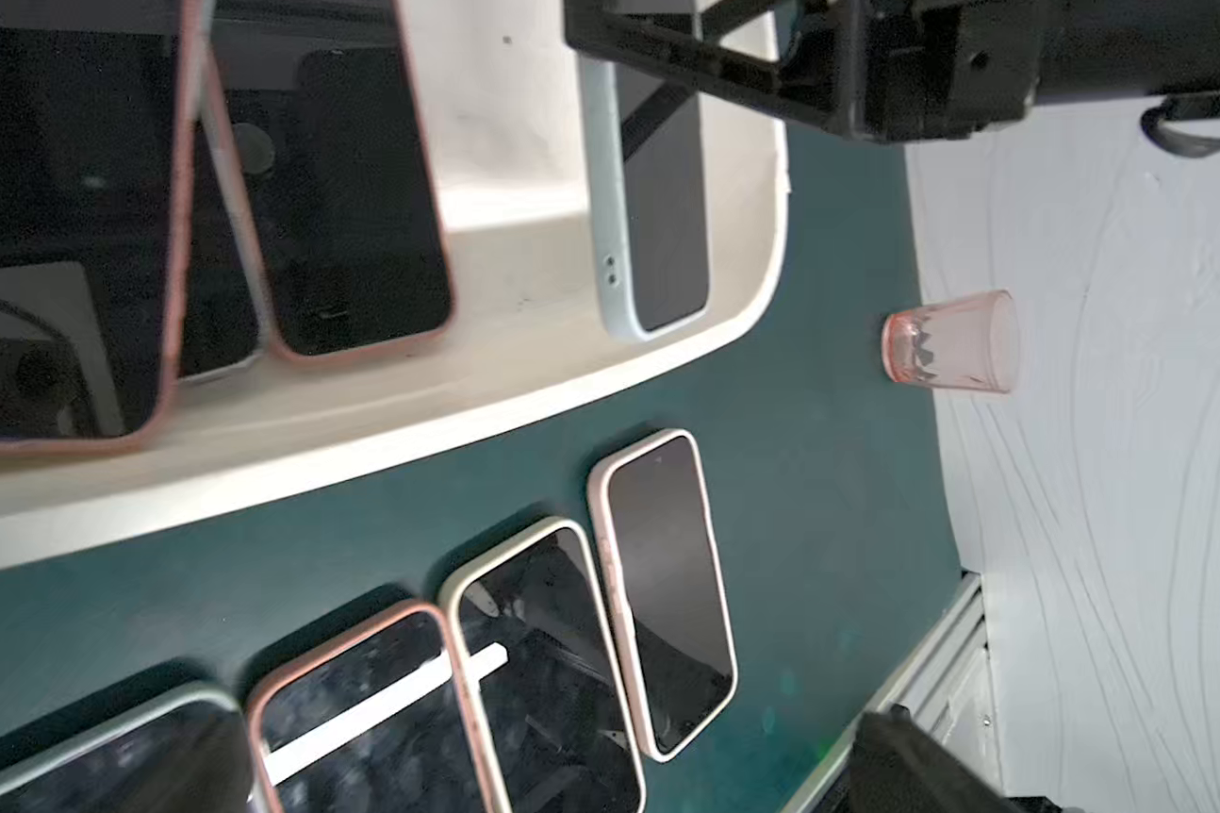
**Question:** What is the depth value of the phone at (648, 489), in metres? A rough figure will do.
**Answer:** 0.33 m

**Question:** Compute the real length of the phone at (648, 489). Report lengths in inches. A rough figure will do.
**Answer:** 6 in

